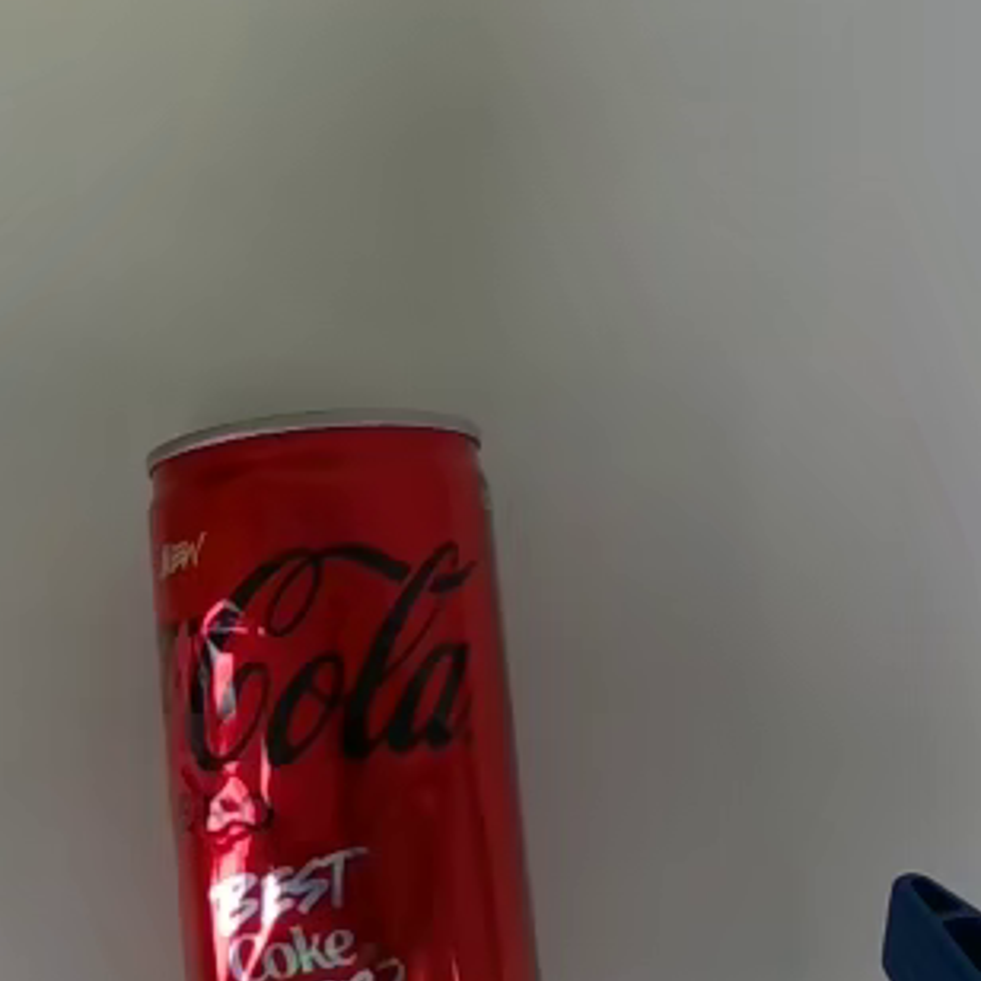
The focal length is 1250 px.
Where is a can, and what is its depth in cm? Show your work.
Location: (345, 801)
Endpoints: (172, 815), (517, 781)
Apparent size = sqrt((517 - 172)**2 + (815 - 781)**2) = 347 px
Physical size ~ 5.0 cm
Distance from the camera = focal length * physical size / apparent size = 1250 * 5.0 / 347 = 18.0 cm
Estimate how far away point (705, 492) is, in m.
0.223
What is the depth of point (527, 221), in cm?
22.8
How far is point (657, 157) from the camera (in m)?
0.229
